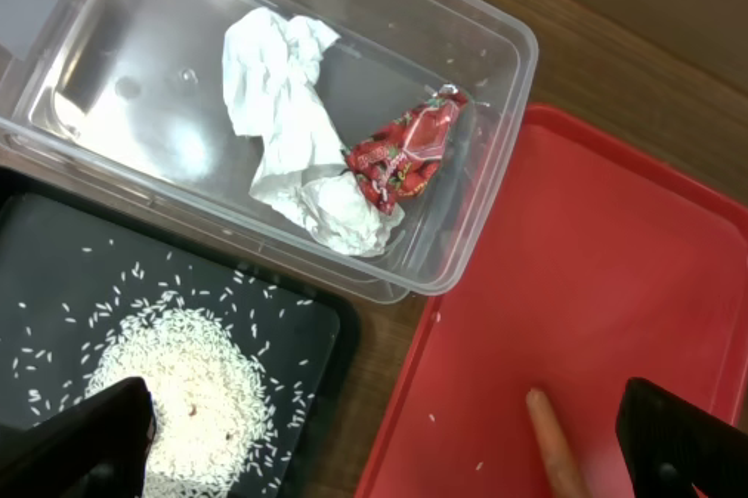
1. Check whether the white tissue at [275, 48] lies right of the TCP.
nope
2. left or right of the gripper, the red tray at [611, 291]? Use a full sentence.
Horizontally, the red tray at [611, 291] is offset from the gripper to the right.
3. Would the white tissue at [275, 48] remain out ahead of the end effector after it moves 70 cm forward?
nope
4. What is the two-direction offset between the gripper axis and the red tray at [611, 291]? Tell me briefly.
Shift 19.2 cm to the right and 15.6 cm down.
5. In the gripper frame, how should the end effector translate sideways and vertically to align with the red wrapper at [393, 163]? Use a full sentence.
The gripper should go 0.3 cm to the right and 3.7 cm down.
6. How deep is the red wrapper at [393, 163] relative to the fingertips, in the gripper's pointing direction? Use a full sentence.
Ignoring sideways offset, the red wrapper at [393, 163] is ahead of the fingertips along the approach axis by 26.9 cm.
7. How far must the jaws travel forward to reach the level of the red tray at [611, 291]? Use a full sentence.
The gripper's remaining advance to be level with the red tray at [611, 291] is 28.0 cm.
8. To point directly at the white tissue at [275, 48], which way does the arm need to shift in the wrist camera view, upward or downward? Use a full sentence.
To point right at the white tissue at [275, 48], the image-frame shift for the gripper is up.
